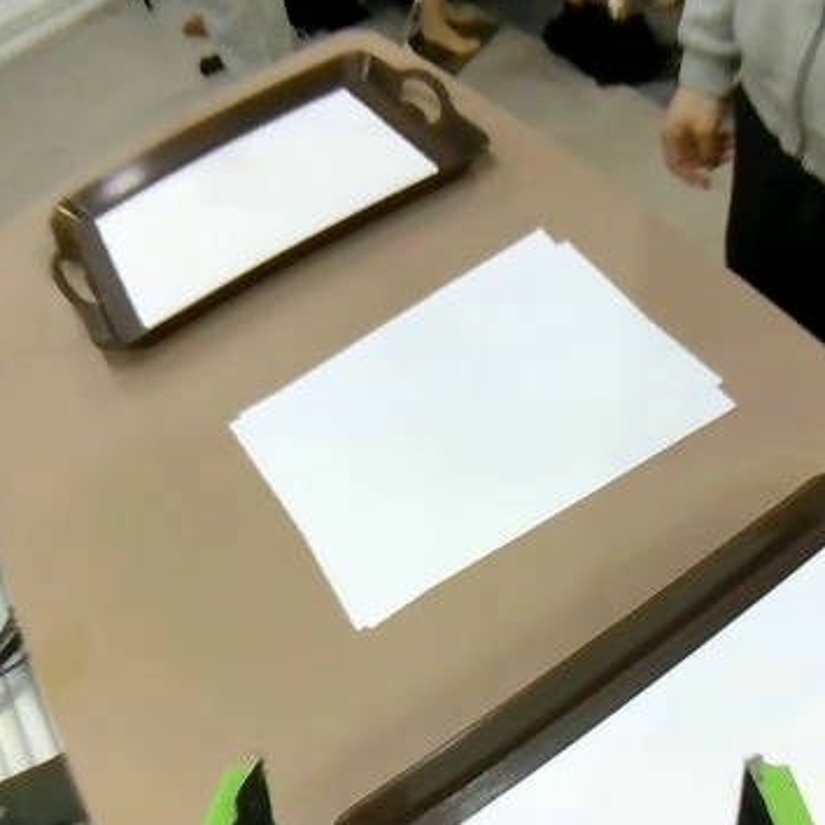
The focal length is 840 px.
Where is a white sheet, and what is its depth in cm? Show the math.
Pixel: (523, 388)
Edge pixels: (297, 523), (642, 314)
Size in pixels = √((642 - 297)² + (523 - 314)²) = 403 px
True size ≈ 29.3 cm
Distance from the camera = focal length · true size / size in pixels = 840 · 29.3 / 403 = 61.1 cm
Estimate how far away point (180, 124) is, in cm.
83.9
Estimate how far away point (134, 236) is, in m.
0.74
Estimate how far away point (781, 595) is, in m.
0.48
